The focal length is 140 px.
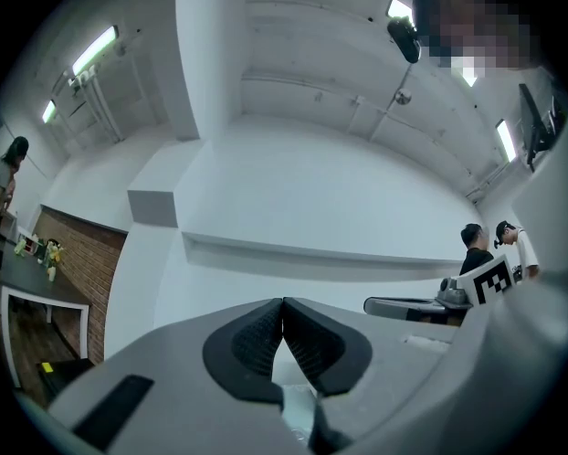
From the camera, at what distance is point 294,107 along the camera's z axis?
1.334 m

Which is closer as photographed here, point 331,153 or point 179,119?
point 179,119

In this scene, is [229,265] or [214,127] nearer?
[229,265]

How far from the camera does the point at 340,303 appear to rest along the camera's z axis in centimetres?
75.8

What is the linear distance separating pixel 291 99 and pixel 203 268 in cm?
189.0

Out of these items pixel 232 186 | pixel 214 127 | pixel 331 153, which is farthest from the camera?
pixel 331 153

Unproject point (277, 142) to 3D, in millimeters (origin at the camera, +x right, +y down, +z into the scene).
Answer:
(-63, -794, 1162)

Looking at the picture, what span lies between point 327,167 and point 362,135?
42.56 inches

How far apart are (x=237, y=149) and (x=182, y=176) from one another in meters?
0.590

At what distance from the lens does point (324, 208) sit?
2.840 ft

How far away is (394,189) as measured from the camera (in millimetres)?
1101

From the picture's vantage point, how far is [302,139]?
124.3 cm

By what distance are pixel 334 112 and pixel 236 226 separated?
1.731 m

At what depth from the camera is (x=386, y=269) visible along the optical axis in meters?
0.888

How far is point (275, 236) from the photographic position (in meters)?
0.741

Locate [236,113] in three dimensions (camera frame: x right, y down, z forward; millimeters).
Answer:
(-558, -1355, 1321)

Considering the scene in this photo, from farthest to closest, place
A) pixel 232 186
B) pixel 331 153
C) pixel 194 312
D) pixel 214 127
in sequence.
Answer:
pixel 331 153, pixel 214 127, pixel 232 186, pixel 194 312

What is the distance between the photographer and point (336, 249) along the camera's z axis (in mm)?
748

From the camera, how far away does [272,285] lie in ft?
2.530

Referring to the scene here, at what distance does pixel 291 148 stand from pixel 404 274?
1.448 metres

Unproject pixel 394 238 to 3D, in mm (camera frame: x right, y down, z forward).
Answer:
(797, 83, 838)

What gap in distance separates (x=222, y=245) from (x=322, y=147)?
1.244m

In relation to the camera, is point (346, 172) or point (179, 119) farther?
point (346, 172)
